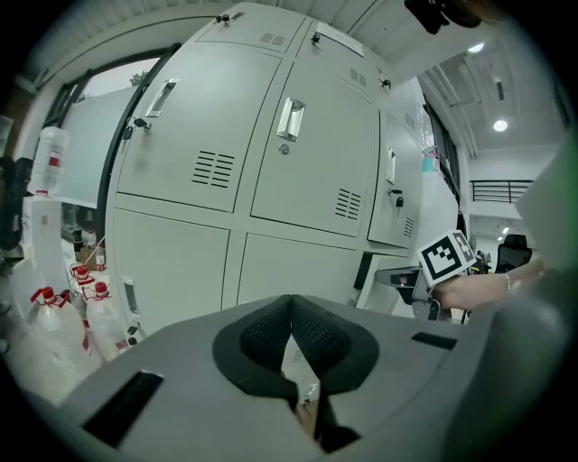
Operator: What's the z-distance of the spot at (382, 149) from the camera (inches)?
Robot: The depth is 12.4 inches.
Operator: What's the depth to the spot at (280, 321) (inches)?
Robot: Estimated at 3.5 inches.
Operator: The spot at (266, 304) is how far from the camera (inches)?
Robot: Somewhere near 3.6 inches.
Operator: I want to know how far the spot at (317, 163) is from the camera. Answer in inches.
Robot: I'd say 10.6 inches.
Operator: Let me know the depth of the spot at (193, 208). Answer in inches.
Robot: Looks like 8.4 inches.
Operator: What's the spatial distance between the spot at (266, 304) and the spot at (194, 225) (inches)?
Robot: Close to 8.2 inches.
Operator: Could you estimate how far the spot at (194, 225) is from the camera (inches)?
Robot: It's roughly 8.6 inches from the lens.
